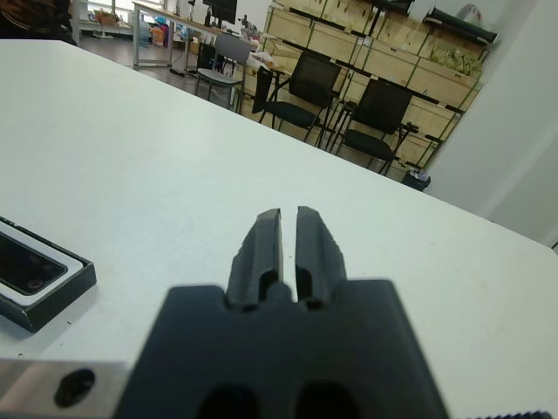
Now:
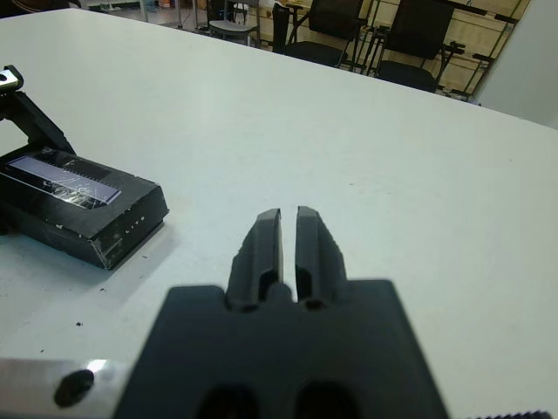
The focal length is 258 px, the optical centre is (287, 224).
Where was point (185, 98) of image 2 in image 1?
[155, 154]
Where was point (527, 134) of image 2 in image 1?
[455, 220]
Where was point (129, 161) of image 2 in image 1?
[84, 216]
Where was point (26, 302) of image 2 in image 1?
out of view
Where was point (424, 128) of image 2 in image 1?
[367, 207]
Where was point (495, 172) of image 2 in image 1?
[421, 255]
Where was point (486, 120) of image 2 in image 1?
[422, 203]
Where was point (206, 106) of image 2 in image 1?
[173, 164]
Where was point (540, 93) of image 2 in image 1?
[479, 174]
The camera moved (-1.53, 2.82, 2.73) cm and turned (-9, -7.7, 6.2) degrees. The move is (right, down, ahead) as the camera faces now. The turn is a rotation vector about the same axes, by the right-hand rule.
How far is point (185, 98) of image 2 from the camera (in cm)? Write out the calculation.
Same point in image 1: (155, 154)
Lens distortion: small
Corrected for the turn = (155, 154) rotated by (9, 7.7, -6.2) degrees = (182, 127)
Shift in y = 127 - 98 = 29 px
Pixels from centre = 127 - 224 = -97 px
Depth = (focal length × move down - pixels from centre × move ahead) / shift = (258 × 2.82 - (-97) × 2.73) / 29 = (727.56 - (-264.81)) / 29 = 992.37 / 29 = 34.2 cm
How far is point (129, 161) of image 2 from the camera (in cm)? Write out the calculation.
Same point in image 1: (84, 216)
Lens distortion: small
Corrected for the turn = (84, 216) rotated by (9, 7.7, -6.2) degrees = (132, 196)
Shift in y = 196 - 161 = 35 px
Pixels from centre = 196 - 224 = -28 px
Depth = (focal length × move down - pixels from centre × move ahead) / shift = (258 × 2.82 - (-28) × 2.73) / 35 = (727.56 - (-76.44)) / 35 = 804 / 35 = 23.0 cm
